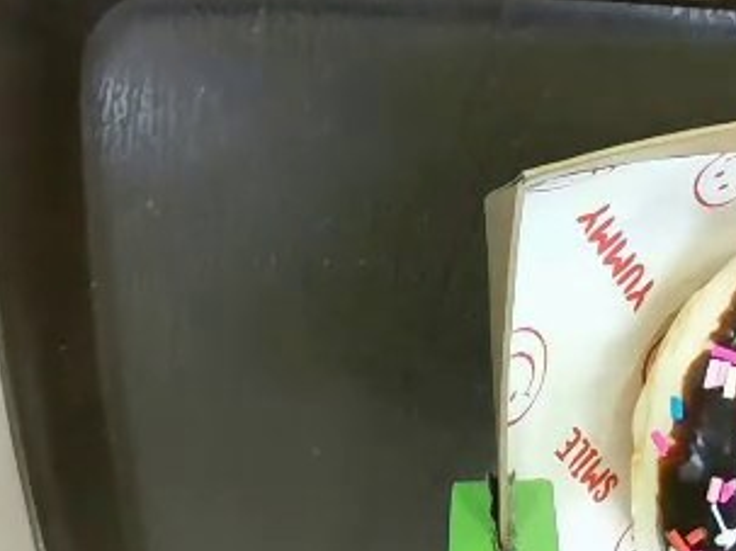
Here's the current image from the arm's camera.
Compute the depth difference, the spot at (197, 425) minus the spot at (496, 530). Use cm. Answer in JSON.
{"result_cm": 11.7}
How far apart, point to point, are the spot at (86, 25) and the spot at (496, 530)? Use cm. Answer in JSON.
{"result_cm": 16.2}
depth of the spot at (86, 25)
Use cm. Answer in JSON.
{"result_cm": 21.3}
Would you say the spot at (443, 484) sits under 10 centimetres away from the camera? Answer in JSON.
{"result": false}
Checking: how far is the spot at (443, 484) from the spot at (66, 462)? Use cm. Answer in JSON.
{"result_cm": 10.9}
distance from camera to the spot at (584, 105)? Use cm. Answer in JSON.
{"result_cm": 20.4}
